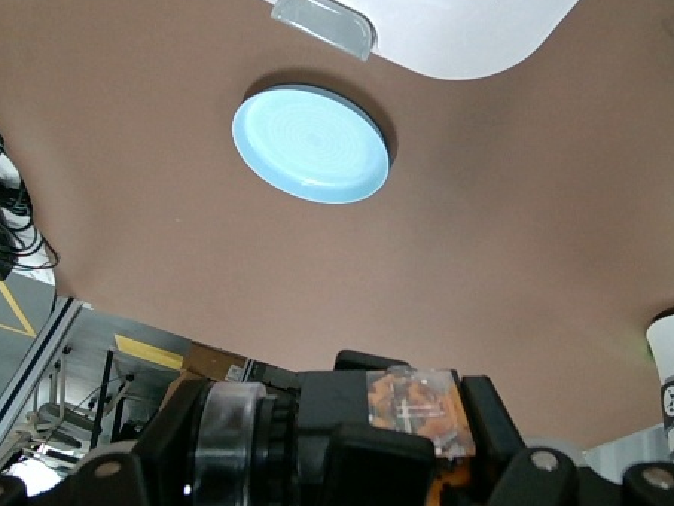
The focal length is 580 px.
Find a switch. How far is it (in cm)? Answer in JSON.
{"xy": [325, 23], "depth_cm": 35.6}
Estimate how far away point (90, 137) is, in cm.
78.2
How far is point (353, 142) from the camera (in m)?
0.660
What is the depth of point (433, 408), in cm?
14.4
